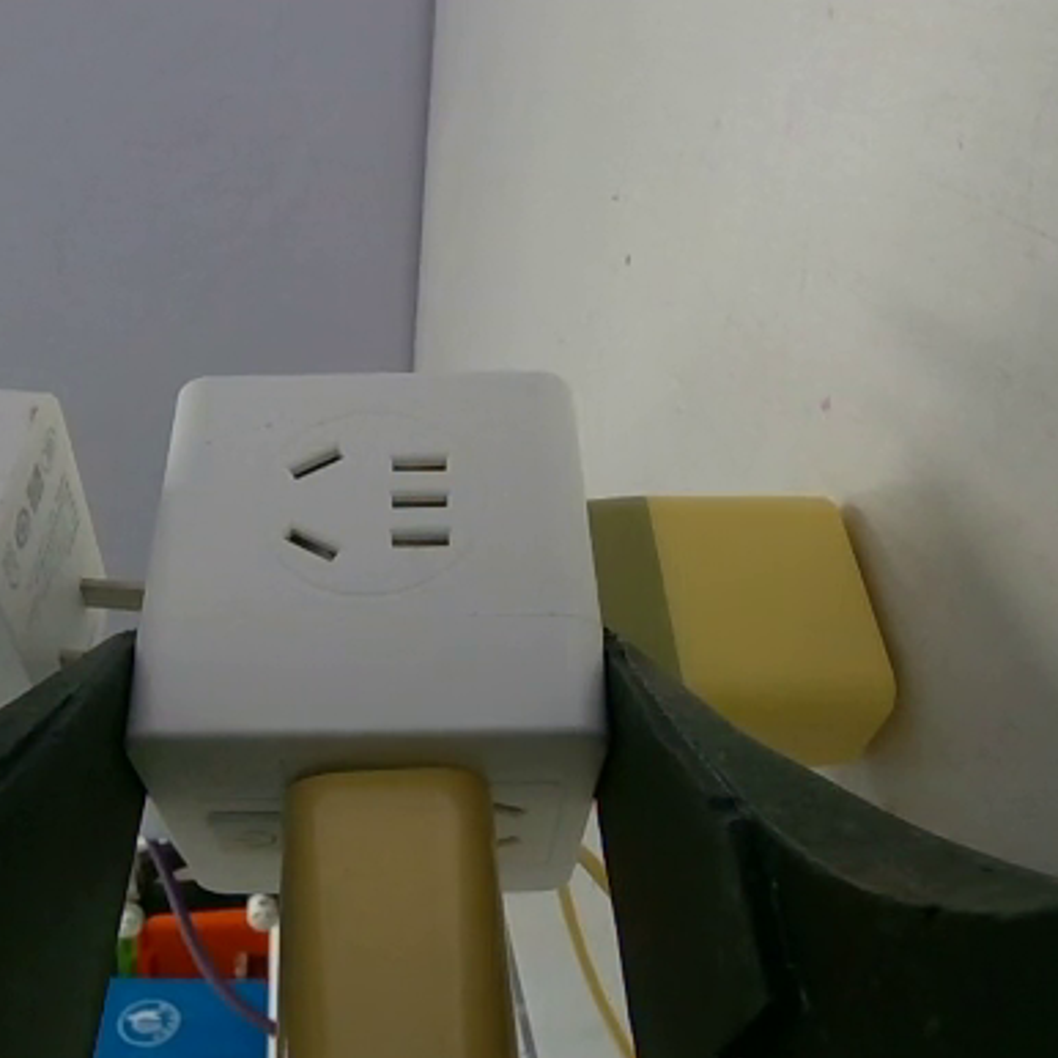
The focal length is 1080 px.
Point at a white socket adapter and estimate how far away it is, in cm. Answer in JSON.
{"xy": [374, 576], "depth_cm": 13.6}
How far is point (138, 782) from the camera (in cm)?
13.5
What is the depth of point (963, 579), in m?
0.141
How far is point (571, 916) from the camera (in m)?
0.329
